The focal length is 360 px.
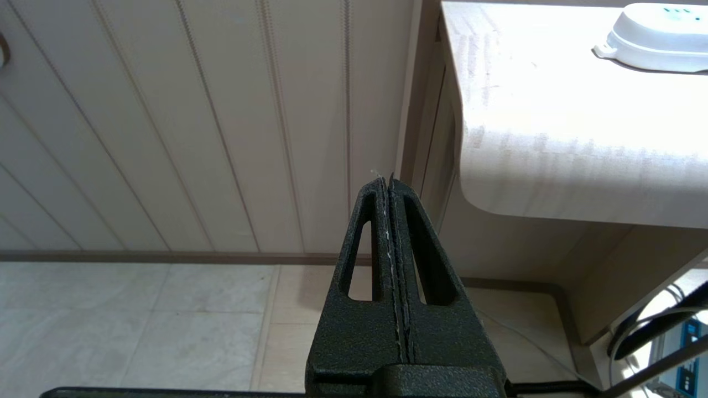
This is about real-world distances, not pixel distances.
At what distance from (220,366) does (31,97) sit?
2.114ft

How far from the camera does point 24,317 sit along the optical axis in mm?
917

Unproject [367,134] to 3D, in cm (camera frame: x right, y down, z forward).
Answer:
(2.5, -13.5, 67.7)

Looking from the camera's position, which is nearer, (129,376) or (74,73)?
(74,73)

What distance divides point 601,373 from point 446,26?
884 mm

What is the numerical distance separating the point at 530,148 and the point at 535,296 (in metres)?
0.856

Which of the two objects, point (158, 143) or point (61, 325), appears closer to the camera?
point (158, 143)

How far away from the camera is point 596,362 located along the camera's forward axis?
83.2cm

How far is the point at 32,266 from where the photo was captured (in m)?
1.008

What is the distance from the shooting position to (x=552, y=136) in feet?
0.722

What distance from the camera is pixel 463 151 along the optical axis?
226 mm

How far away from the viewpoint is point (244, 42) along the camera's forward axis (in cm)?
55.7

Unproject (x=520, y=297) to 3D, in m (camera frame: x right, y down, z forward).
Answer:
(0.437, 0.239, 0.944)

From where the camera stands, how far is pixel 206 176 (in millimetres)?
764

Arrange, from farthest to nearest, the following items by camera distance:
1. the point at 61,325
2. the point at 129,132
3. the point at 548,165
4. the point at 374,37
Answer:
the point at 61,325 > the point at 129,132 > the point at 374,37 > the point at 548,165

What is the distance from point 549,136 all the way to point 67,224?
1.081 meters

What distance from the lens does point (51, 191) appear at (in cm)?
81.6

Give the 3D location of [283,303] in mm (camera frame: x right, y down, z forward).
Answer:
(-179, 245, 912)

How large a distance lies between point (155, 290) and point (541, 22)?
993mm

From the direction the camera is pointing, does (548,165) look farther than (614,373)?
No

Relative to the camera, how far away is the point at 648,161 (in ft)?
0.714

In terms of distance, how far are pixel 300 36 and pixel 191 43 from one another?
0.565ft

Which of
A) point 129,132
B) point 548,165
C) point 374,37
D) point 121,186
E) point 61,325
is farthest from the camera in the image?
point 61,325
